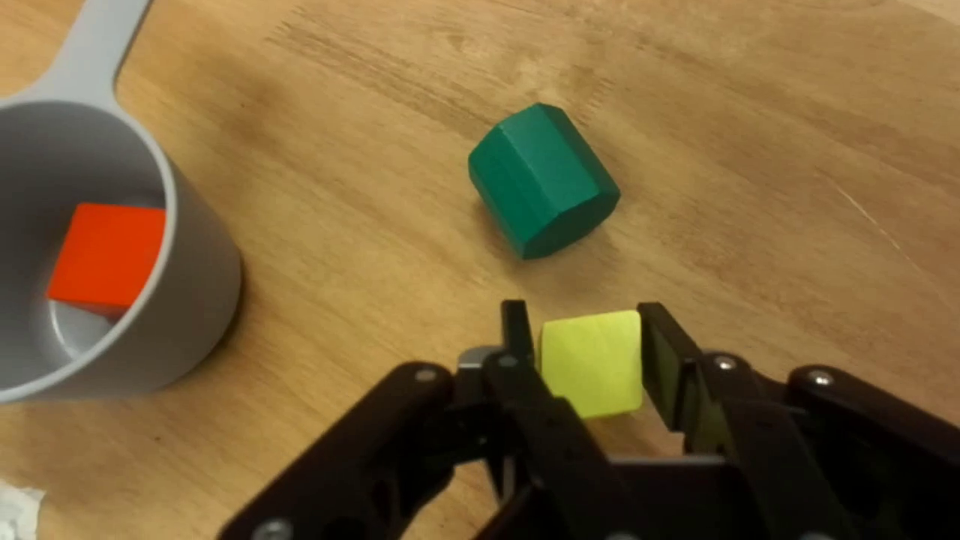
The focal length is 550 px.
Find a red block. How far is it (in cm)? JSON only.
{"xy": [108, 251], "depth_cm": 17.1}
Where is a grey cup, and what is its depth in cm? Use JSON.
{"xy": [207, 299], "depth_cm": 16.8}
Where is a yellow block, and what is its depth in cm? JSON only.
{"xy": [592, 364], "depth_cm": 15.4}
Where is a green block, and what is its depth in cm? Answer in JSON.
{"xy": [540, 180], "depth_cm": 16.8}
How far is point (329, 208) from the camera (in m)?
0.21
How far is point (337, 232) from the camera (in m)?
0.20
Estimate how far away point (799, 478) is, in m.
0.08
